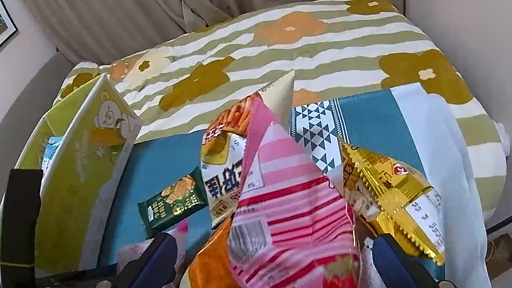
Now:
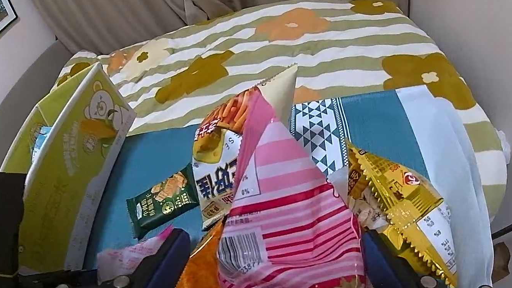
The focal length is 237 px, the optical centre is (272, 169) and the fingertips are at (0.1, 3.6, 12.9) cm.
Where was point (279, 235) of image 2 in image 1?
[282, 222]
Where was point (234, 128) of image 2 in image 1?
[238, 131]
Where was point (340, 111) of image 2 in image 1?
[338, 111]
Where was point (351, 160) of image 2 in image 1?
[344, 155]
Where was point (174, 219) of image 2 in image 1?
[184, 220]
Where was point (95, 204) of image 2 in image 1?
[106, 209]
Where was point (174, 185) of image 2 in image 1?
[184, 188]
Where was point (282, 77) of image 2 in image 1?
[281, 83]
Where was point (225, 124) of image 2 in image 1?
[230, 128]
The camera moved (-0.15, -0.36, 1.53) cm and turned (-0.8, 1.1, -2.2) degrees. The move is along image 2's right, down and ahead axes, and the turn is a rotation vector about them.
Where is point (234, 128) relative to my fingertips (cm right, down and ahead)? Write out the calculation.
Match in image 1: (238, 131)
Lens distortion: small
Corrected for the turn = (238, 131) rotated by (0.8, -1.1, 2.2) degrees = (235, 126)
Shift in y = 126 - 128 = -2 px, too small to triangulate
Estimated depth: about 16.4 cm
Right of the camera = (x - centre x) * depth / focal length = (234 - 272) * 16.4 / 237 = -2.6 cm
Down from the camera = (y - centre y) * depth / focal length = (128 - 169) * 16.4 / 237 = -2.8 cm
From the fingertips = (right, down, depth) - fingertips = (-2.6, -2.8, 16.4) - (0.1, 3.6, 12.9) = (-2.7, -6.4, 3.5) cm
If I closed now, would that point be between the fingertips? no
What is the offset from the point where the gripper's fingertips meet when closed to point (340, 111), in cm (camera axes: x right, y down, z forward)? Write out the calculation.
Match in image 1: (338, 111)
Lens distortion: small
Corrected for the turn = (338, 111) rotated by (0.8, -1.1, 2.2) degrees = (336, 110)
Shift in x = 336 - 340 = -4 px, too small to triangulate
Estimated depth: about 26.2 cm
Right of the camera: about 7.9 cm
Down from the camera: about -6.7 cm
From the fingertips = (right, down, depth) - fingertips = (7.9, -6.7, 26.2) - (0.1, 3.6, 12.9) = (7.8, -10.3, 13.3) cm
If I closed now, would that point be between the fingertips? no
